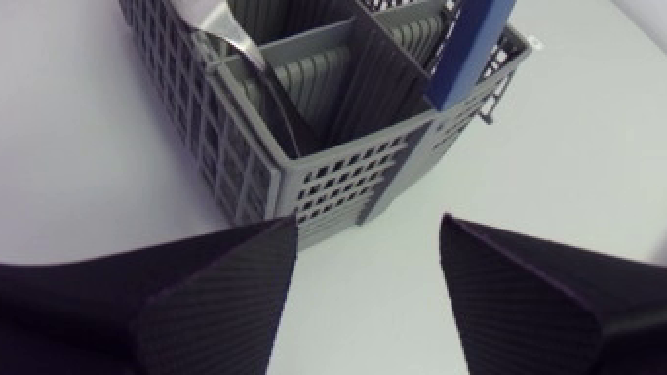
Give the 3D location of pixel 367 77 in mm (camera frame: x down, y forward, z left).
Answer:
(-51, 199, -16)

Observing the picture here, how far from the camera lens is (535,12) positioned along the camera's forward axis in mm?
442

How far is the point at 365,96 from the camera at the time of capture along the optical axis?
206 mm

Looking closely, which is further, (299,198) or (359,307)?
(359,307)

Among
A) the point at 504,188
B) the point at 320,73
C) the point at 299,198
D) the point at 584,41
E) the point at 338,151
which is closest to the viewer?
the point at 338,151

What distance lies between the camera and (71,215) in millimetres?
228

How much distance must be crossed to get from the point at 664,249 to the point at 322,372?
312 mm

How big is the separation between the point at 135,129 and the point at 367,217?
6.12 inches

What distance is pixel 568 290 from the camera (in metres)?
0.061

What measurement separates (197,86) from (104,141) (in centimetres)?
12.1

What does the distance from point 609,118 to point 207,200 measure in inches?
14.94

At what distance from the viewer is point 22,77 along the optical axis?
0.843 feet

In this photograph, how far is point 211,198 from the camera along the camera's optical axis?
256mm

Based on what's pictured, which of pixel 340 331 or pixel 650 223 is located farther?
pixel 650 223

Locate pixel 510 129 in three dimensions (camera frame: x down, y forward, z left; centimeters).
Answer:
(-4.4, 33.9, -14.3)

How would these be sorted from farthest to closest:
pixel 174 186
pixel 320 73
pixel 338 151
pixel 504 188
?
pixel 504 188
pixel 174 186
pixel 320 73
pixel 338 151

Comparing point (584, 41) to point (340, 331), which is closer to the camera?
point (340, 331)

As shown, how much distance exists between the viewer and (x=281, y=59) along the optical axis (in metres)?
0.184

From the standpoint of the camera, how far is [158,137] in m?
0.266

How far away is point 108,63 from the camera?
0.281m

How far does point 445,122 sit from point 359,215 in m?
0.080

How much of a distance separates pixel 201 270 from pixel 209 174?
13.8 centimetres

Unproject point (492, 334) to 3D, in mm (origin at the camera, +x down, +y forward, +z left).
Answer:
(35, 93, -35)
